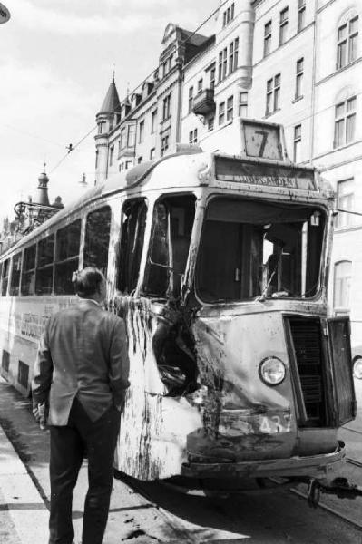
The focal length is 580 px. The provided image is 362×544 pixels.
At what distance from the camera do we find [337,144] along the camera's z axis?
24859mm

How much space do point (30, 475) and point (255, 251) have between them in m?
3.23

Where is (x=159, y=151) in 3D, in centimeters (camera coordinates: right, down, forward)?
(-165, -911, 4372)

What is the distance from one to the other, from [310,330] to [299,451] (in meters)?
0.97

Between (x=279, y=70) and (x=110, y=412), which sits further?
(x=279, y=70)

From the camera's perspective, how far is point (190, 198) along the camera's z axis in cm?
478

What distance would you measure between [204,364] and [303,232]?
1700 mm

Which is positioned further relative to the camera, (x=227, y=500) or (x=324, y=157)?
(x=324, y=157)

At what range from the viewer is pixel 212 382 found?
4395mm

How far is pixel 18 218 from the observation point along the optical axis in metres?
17.0

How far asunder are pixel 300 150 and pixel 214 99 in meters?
9.70

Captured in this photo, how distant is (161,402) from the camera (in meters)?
4.52

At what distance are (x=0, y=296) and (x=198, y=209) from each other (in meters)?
9.61

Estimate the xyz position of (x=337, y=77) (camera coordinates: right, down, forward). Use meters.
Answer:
(6.73, -8.39, 24.86)

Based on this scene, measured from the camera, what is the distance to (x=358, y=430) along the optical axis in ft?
29.0

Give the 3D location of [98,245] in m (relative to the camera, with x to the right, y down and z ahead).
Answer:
(-0.84, -0.27, 5.90)

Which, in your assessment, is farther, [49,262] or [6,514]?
[49,262]

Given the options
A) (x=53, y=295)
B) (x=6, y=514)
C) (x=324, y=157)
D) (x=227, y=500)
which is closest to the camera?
(x=6, y=514)

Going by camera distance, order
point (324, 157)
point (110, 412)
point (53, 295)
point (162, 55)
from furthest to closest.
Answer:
point (162, 55), point (324, 157), point (53, 295), point (110, 412)

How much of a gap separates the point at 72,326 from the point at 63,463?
855mm

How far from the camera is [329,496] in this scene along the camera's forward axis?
18.5 feet

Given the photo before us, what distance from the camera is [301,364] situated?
470cm

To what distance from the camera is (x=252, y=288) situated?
5.46 metres
